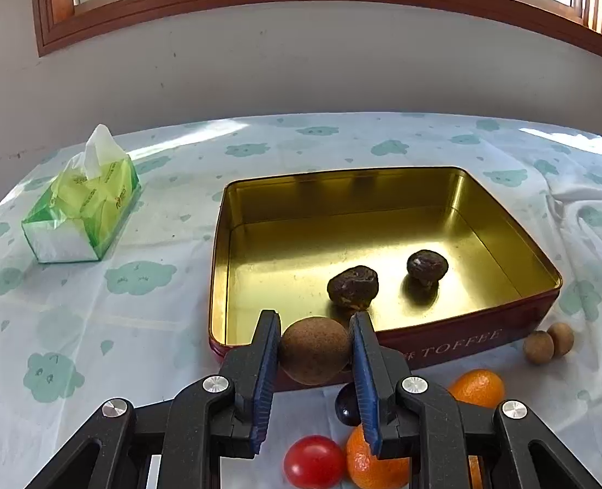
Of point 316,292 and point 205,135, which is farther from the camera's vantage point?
point 205,135

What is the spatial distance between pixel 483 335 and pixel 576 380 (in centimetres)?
9.4

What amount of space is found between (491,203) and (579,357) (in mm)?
157

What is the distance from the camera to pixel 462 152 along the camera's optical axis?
455mm

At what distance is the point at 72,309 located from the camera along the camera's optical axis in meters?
0.242

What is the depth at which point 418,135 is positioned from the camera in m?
0.507

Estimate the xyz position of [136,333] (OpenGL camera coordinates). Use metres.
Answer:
(-0.125, -0.067, -0.226)

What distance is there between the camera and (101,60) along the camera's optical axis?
1.892 feet

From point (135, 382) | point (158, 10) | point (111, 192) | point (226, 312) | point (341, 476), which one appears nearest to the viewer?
point (341, 476)

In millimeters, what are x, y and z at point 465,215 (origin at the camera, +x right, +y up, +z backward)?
(168, 29, -315)

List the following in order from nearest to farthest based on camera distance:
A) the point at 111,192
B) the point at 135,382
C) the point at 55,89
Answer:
the point at 135,382, the point at 111,192, the point at 55,89

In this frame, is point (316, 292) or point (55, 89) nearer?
point (316, 292)

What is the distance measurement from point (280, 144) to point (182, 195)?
173 mm

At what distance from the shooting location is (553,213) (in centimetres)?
31.2

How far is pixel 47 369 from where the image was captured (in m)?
0.193

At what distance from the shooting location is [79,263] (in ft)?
0.946

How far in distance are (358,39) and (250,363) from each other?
0.688 metres

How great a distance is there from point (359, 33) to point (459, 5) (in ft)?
0.780

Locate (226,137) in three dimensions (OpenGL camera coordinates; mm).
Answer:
(-121, 170, -510)

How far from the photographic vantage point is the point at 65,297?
0.828ft

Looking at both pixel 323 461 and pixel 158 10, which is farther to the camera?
pixel 158 10

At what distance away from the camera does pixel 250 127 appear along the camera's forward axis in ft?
1.765

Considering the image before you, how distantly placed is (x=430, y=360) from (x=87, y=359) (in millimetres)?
243
